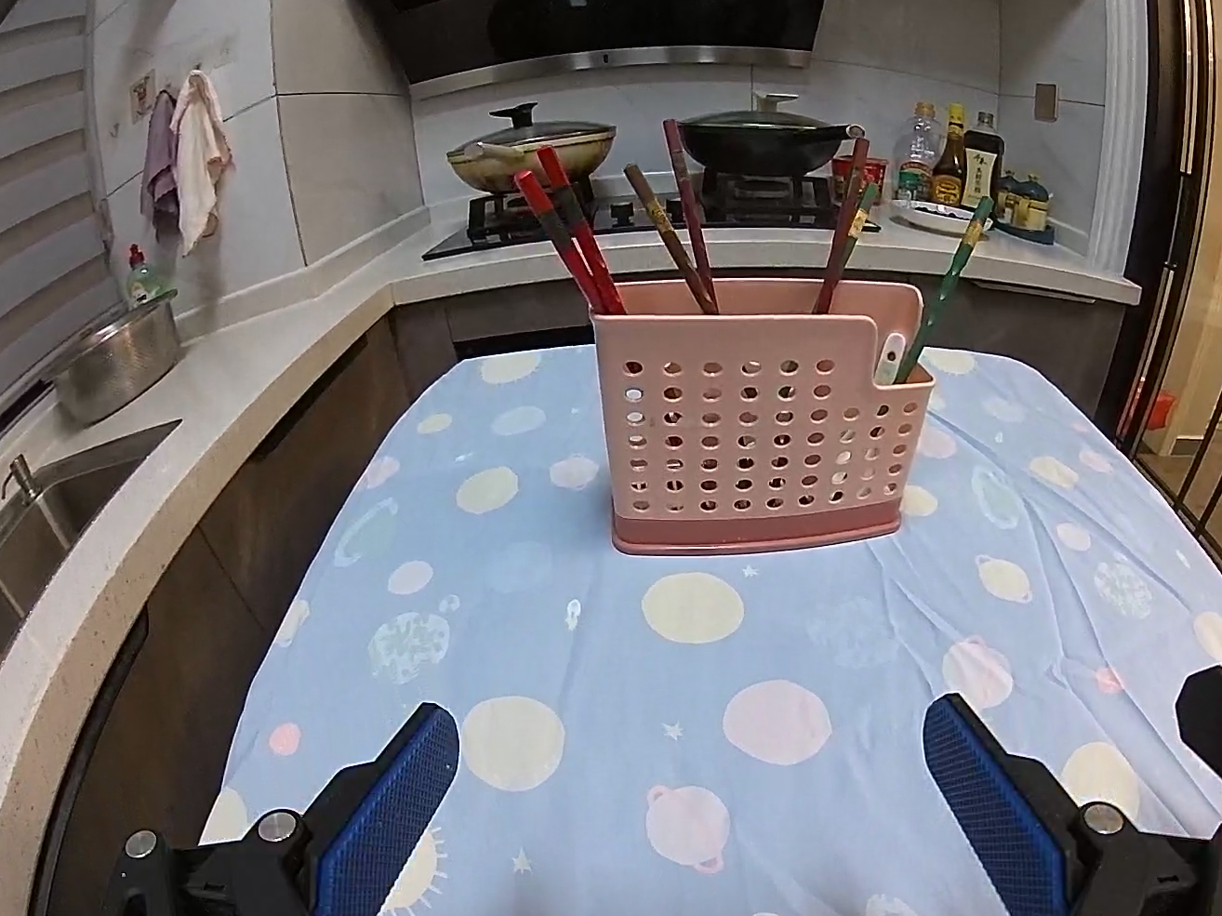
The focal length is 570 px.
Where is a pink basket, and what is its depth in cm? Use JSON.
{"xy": [749, 423], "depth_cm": 28.9}
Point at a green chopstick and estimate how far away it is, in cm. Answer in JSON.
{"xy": [971, 234], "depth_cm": 28.0}
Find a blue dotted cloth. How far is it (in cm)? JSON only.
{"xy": [692, 868], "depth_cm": 20.2}
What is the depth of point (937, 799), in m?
0.217
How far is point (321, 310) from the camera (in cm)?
64.9
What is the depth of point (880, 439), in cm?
30.7
